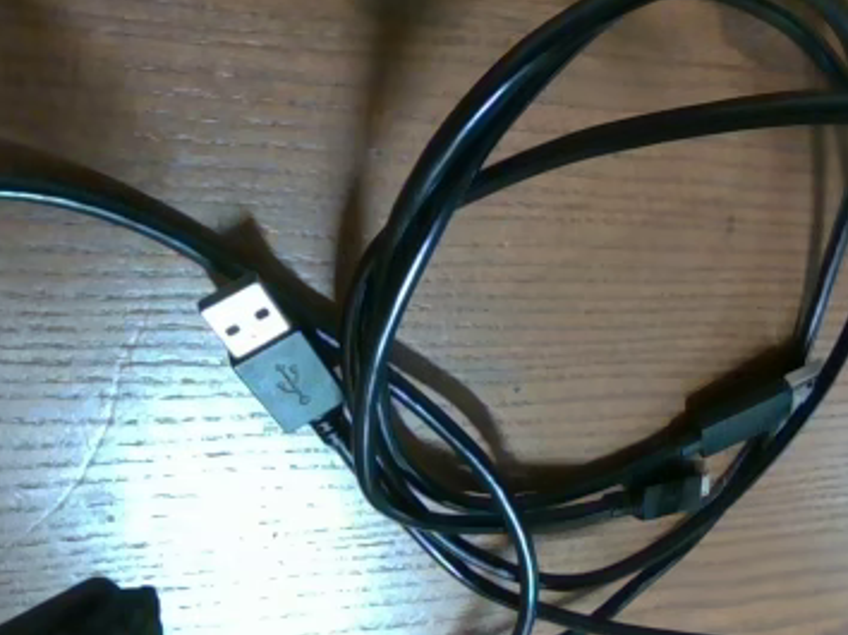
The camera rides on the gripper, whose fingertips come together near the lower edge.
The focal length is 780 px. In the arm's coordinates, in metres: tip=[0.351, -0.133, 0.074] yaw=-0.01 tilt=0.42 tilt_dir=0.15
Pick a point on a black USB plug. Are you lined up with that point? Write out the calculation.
Black USB plug: at (276, 363)
Spot straight below the gripper: (376, 412)
Offset right in the image ≈ -0.015 m
Offset up in the image ≈ 0.008 m
Image right, in the arm's axes = (cos(yaw), sin(yaw)) = (cos(-0.01), sin(-0.01)) = (1.000, -0.010)
Image up, in the arm's axes = (-sin(yaw), cos(yaw)) = (0.010, 1.000)
Move = offset right × image right + offset up × image up = -0.015 × (1.000, -0.010) + 0.008 × (0.010, 1.000) = (-0.015, 0.008) m
Target = tip + move = (0.351, -0.133) + (-0.015, 0.008) = (0.336, -0.125) m
Length of the move = √((-0.015)² + 0.008²) = 0.017 m
Lined up (within 0.02 m)? 0.017 < 0.02, so yes
